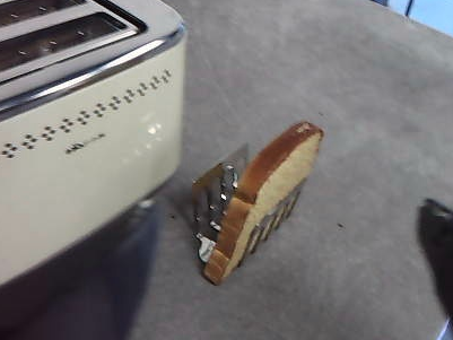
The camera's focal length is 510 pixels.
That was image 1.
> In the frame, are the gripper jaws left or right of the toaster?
Right
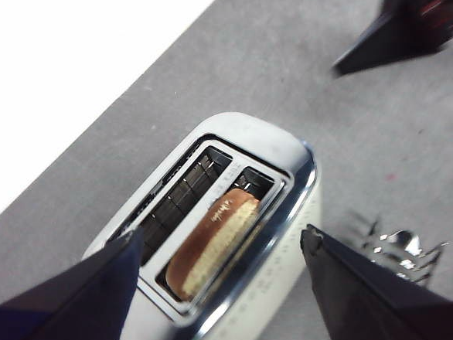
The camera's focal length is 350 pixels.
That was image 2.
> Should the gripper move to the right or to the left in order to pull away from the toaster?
Left
